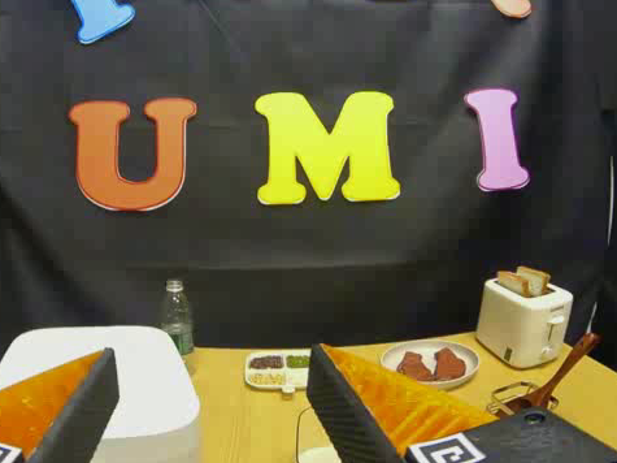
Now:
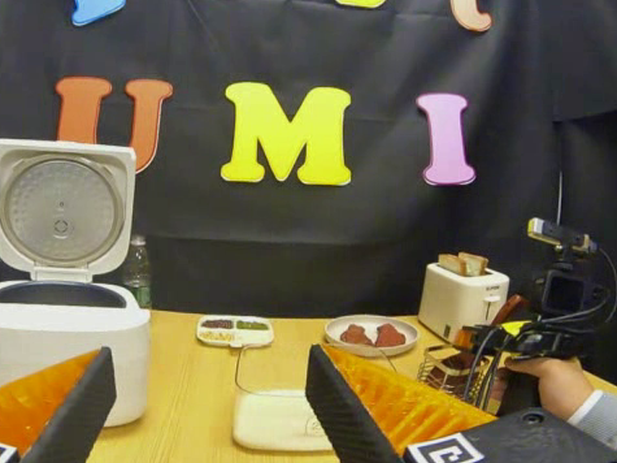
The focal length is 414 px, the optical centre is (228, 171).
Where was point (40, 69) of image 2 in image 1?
[50, 96]
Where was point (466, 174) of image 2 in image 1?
[520, 178]
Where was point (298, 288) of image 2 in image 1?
[349, 312]
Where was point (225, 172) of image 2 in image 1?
[263, 195]
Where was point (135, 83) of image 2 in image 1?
[155, 104]
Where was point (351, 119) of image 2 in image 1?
[395, 124]
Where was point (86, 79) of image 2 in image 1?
[101, 104]
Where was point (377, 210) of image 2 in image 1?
[429, 224]
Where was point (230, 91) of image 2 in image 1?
[260, 104]
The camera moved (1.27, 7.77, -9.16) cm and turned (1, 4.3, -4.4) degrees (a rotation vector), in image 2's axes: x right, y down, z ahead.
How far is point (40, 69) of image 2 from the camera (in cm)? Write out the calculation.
Same point in image 1: (50, 96)
Lens distortion: too large to triangulate
Depth by eye ≈ 104.2 cm
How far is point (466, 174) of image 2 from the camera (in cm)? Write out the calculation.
Same point in image 1: (520, 178)
Lens distortion: too large to triangulate
Depth by eye ≈ 98.0 cm
